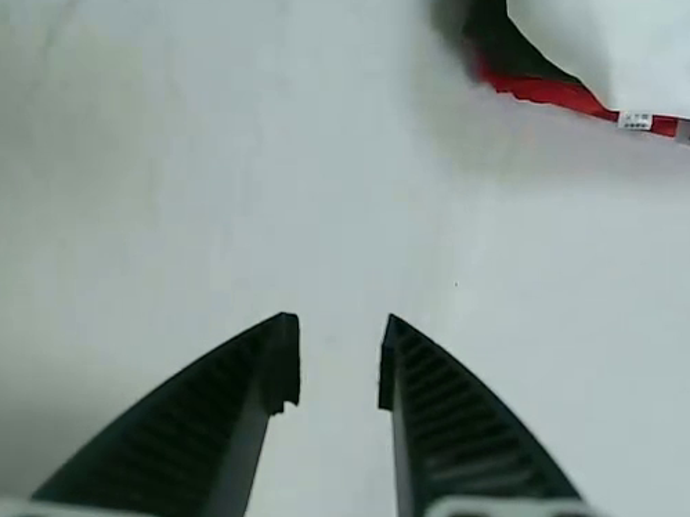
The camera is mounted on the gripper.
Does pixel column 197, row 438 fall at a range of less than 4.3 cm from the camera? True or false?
False.

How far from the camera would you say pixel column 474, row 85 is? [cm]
Its depth is about 28.1 cm.

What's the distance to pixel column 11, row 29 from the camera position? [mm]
Maybe 256 mm.

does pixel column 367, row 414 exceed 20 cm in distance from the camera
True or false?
True.

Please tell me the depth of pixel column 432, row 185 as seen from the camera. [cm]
It's roughly 27.8 cm from the lens.

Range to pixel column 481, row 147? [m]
Estimated at 0.281 m.

